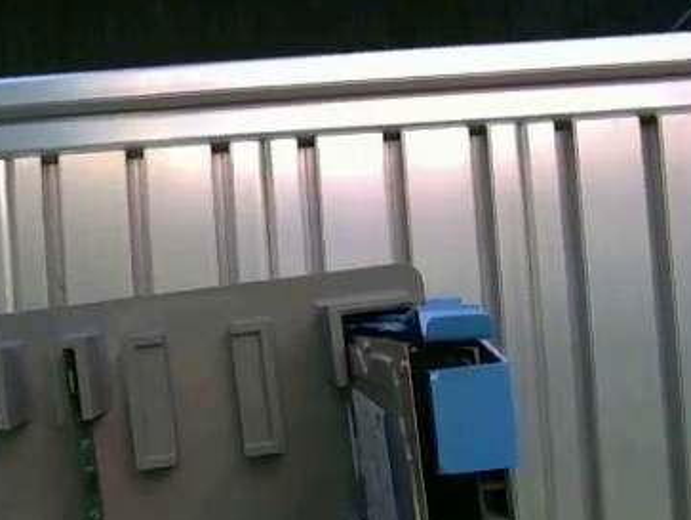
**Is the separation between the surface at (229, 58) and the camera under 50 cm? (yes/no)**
No

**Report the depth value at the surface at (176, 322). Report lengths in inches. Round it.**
13 in

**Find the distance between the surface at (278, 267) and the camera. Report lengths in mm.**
340 mm

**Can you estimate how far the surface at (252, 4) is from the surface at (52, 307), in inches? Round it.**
35 in

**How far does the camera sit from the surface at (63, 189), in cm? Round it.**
33 cm

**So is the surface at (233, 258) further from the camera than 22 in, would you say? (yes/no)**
No

